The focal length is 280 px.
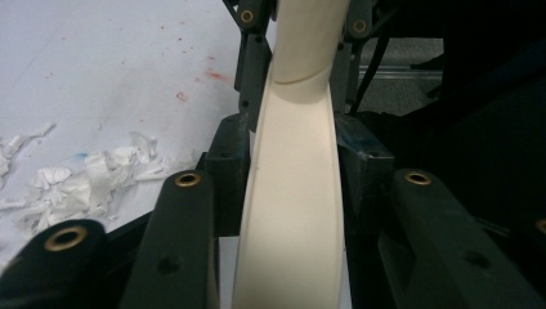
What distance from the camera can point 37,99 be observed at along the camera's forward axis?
0.29 metres

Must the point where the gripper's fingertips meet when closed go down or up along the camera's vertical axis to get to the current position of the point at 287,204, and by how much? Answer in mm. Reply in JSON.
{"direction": "down", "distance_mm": 18}

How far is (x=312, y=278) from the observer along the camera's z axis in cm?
6.5

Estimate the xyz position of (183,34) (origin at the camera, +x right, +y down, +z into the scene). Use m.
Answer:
(-0.113, -0.152, 0.351)

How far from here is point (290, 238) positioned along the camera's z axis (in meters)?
0.07

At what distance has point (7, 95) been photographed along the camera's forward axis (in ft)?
0.98

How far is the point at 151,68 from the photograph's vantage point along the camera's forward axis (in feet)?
1.04

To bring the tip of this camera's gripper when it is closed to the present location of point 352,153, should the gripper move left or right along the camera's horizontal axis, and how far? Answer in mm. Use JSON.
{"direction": "right", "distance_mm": 19}

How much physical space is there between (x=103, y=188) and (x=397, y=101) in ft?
2.84

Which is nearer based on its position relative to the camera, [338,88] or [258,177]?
[258,177]

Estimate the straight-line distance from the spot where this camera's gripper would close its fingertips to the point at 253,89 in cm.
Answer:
2.8

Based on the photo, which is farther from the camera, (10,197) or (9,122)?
(9,122)

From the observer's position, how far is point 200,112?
0.28 m

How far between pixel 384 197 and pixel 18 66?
1.416 feet

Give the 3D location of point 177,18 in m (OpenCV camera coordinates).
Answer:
(-0.129, -0.182, 0.372)

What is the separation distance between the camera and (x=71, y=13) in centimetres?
39.0

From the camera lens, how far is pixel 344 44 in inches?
5.02

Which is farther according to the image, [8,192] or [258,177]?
[8,192]

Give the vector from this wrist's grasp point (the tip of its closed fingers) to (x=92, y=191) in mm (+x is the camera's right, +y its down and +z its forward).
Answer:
(-155, 35, 123)

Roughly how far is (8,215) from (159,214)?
24.5cm

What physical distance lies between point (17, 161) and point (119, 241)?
268 millimetres

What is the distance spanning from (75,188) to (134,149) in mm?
56

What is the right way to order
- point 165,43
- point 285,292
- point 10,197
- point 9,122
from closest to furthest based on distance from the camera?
point 285,292 → point 10,197 → point 9,122 → point 165,43

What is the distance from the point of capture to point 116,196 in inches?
8.92

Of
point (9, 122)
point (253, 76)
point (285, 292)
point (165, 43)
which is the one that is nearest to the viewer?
point (285, 292)

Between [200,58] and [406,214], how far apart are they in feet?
1.01

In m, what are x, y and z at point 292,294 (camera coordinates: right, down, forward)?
(0.005, 0.032, 0.064)
